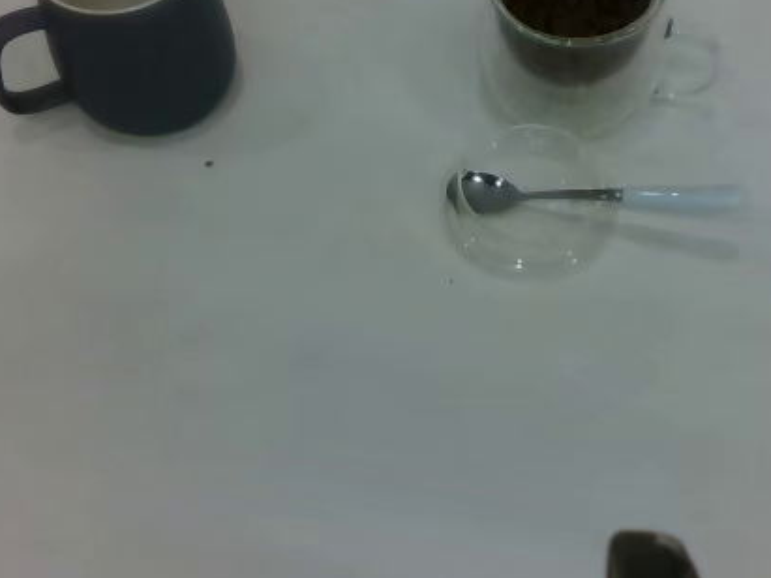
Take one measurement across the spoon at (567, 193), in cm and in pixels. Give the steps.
Actual size ≈ 14.7 cm
Edges: (447, 193), (743, 193)
Apparent size = 743 - 447 = 296 px
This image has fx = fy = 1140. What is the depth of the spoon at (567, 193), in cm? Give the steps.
Distance from the camera = focal length * actual size / apparent size = 1140 * 14.7 / 296 = 56.6 cm
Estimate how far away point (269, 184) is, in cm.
57.6
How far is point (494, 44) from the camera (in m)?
0.60
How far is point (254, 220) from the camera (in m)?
0.56
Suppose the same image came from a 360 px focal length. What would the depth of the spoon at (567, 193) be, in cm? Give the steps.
Distance from the camera = focal length * actual size / apparent size = 360 * 14.7 / 296 = 17.9 cm
